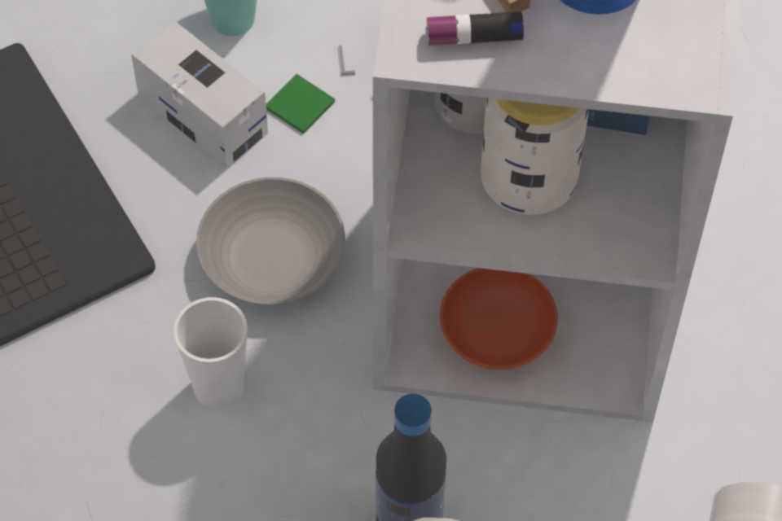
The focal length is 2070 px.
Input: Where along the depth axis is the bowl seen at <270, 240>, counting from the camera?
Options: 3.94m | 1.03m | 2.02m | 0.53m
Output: 2.02m
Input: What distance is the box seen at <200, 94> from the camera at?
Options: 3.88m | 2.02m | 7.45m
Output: 2.02m
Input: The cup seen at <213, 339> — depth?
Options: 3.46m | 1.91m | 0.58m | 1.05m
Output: 1.91m
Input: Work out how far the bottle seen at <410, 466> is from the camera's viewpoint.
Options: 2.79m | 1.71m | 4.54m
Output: 1.71m
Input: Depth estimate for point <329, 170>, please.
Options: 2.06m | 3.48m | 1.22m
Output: 2.06m
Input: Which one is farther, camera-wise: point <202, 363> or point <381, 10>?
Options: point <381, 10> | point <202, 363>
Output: point <381, 10>
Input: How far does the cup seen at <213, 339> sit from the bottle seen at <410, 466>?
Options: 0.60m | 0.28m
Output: 0.28m
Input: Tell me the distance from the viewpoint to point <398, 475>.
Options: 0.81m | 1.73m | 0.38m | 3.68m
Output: 1.73m
